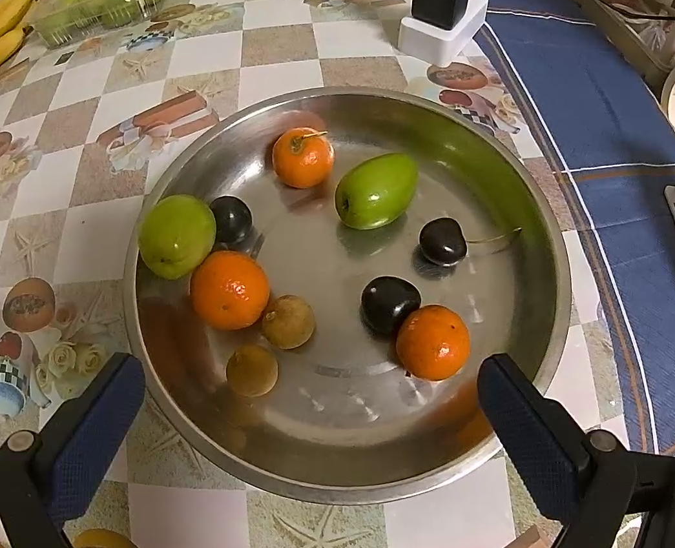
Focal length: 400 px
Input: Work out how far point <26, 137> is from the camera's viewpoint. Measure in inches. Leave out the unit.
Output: 10.8
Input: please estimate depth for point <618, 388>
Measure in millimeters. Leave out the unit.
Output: 192
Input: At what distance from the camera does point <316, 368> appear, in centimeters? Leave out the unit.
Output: 20.3
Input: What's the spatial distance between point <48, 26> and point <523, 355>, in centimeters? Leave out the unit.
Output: 56.0
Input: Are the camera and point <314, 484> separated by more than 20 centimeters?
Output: No
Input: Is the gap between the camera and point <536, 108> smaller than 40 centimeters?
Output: Yes
